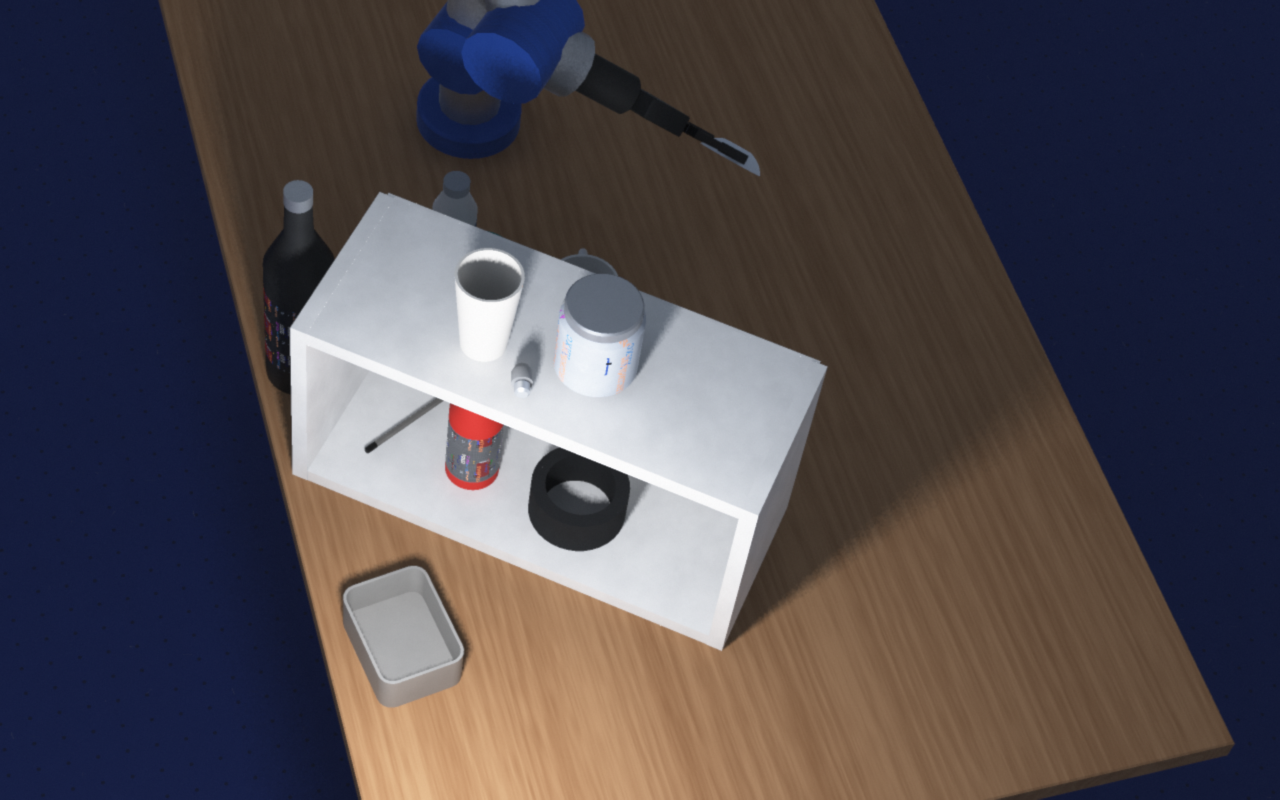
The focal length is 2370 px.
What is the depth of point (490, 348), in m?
2.340
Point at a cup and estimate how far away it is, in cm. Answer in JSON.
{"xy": [487, 301], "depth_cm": 226.8}
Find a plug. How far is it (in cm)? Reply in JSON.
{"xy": [522, 379], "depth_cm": 233.0}
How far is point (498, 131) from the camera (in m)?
2.845
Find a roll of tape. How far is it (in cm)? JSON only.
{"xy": [570, 524], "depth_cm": 248.8}
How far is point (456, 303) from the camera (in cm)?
239.9
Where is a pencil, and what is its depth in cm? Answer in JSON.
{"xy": [402, 425], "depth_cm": 258.9}
